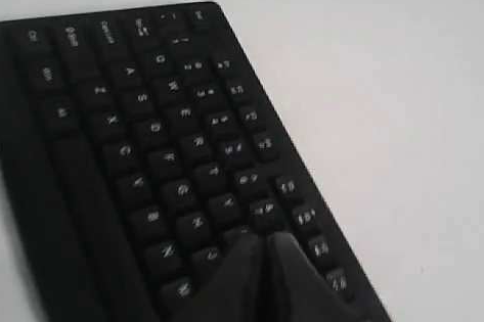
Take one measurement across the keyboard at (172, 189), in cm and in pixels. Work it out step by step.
Actual size ≈ 14.3 cm
Edges: (20, 234), (297, 154)
Size in the image = √((297 - 20)² + (234 - 154)²) = 288 px
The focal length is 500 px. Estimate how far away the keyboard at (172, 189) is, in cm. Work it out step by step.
Depth = focal length × actual size / size in the image = 500 × 14.3 / 288 = 24.8 cm
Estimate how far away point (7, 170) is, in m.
0.231
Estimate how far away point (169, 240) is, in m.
0.234
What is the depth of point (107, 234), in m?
0.225
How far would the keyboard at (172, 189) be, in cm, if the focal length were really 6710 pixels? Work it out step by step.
Depth = focal length × actual size / size in the image = 6710 × 14.3 / 288 = 333.2 cm
